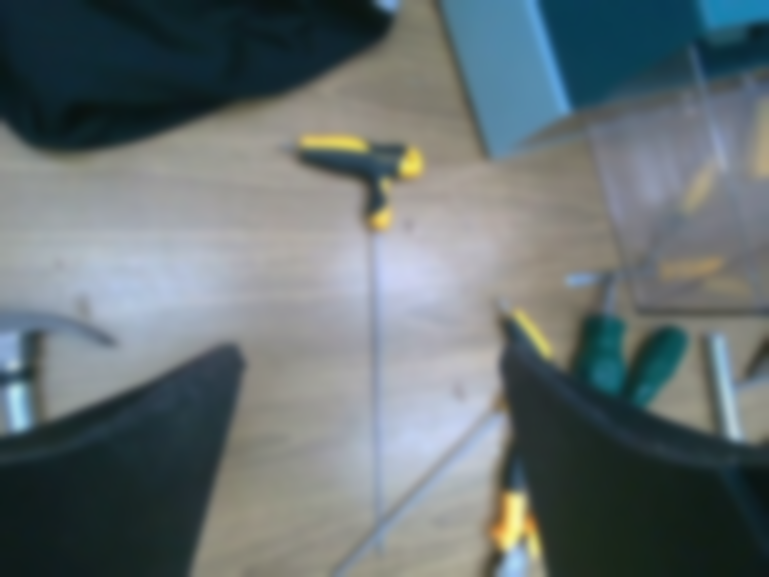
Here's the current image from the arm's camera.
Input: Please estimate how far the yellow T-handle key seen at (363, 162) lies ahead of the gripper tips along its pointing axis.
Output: about 0.165 meters
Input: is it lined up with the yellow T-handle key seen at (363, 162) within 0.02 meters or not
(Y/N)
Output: N
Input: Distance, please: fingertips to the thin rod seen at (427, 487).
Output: about 0.186 meters
